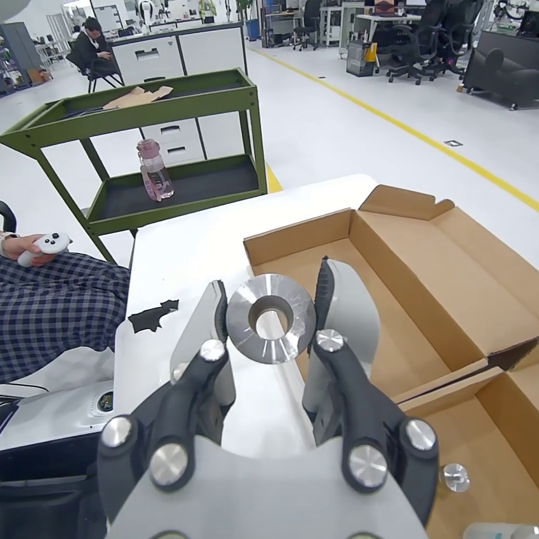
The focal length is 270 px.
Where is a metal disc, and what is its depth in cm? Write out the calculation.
Position in the image: (270, 292)
Endpoints: (270, 273), (270, 363)
Size in the image = 363 - 273 = 90 px
Real size ≈ 3.8 cm
Depth = focal length * real size / size in the image = 270 * 3.8 / 90 = 11.4 cm
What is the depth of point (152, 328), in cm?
34.9
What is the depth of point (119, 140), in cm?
260.6
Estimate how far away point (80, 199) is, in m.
1.932
